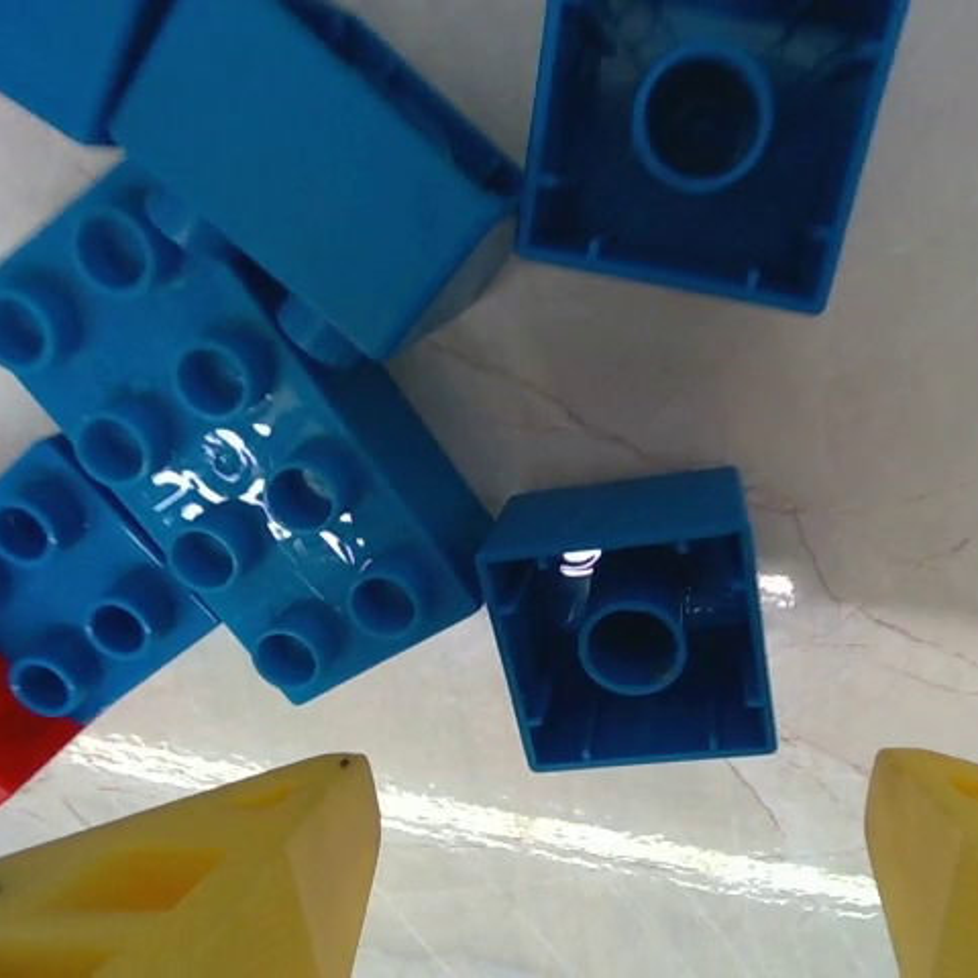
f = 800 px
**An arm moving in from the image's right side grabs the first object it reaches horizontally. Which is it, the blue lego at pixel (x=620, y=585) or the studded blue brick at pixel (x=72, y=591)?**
The blue lego

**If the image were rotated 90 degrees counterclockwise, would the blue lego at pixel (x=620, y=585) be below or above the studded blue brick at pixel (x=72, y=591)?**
Above

